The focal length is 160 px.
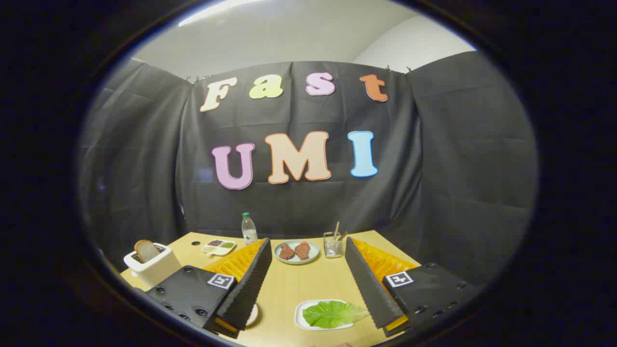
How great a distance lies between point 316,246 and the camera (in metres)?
0.68

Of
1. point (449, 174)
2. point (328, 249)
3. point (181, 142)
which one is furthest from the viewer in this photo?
point (181, 142)

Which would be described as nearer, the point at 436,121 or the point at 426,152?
the point at 436,121

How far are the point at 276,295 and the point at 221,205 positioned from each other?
762 millimetres

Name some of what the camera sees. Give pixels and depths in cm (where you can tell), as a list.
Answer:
- table (294, 284): 42.4 cm
- clear cup (332, 245)
- water bottle (249, 229)
- green leaf (332, 314)
- white plate (253, 315)
- small divided dish (219, 246): 62.9 cm

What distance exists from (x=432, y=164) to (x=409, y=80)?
76.2cm

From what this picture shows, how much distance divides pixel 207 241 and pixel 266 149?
725 mm

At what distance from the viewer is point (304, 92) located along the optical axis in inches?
34.66

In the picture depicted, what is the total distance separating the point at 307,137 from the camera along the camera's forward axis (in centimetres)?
90.0

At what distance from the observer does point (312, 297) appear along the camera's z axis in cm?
35.2

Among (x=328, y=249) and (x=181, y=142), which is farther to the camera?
(x=181, y=142)

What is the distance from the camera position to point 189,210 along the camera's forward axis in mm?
833

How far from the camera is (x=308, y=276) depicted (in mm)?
477

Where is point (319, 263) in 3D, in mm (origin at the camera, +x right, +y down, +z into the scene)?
(26, 398, 568)

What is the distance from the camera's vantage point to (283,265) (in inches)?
21.86

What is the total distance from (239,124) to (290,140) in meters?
0.37

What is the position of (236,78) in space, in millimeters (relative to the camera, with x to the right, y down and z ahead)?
(-571, -869, 845)

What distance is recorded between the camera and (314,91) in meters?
0.88
